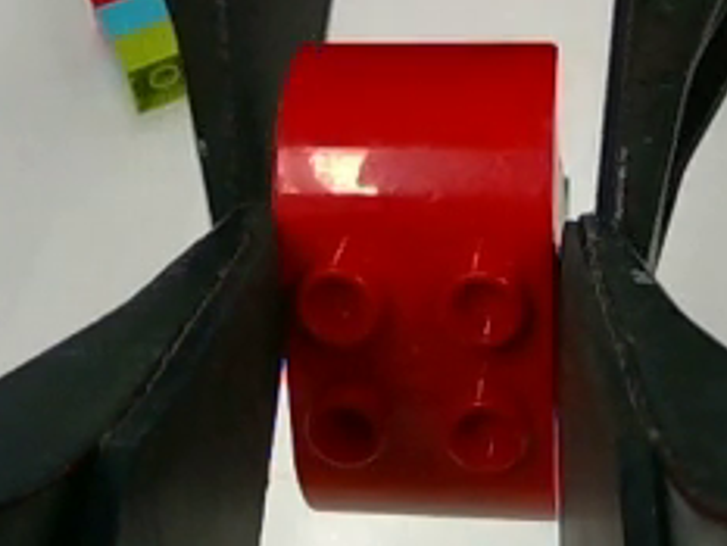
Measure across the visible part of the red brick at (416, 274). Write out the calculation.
Actual size ≈ 5.5 cm
Edge pixels: (415, 44), (419, 512)
Size in the image = √((419 − 415)² + (512 − 44)²) = 468 px
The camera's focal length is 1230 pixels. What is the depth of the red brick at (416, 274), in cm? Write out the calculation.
Distance from the camera = focal length × actual size ÷ size in the image = 1230 × 5.5 ÷ 468 = 14.5 cm
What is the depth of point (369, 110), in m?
0.137
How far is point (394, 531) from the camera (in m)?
0.426
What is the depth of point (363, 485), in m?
0.141
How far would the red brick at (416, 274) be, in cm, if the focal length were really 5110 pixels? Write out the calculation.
Distance from the camera = focal length × actual size ÷ size in the image = 5110 × 5.5 ÷ 468 = 60.1 cm
